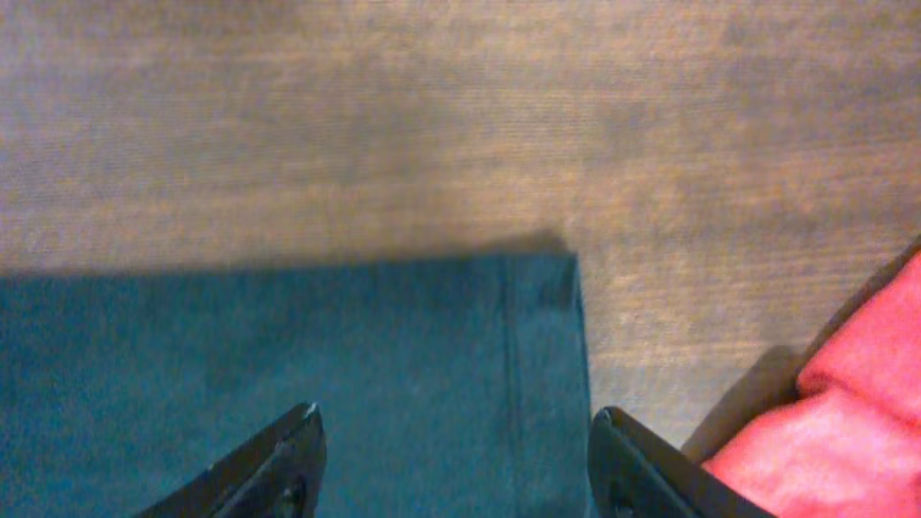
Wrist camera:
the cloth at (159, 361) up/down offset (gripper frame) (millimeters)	down by 29
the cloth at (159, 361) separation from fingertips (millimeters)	123
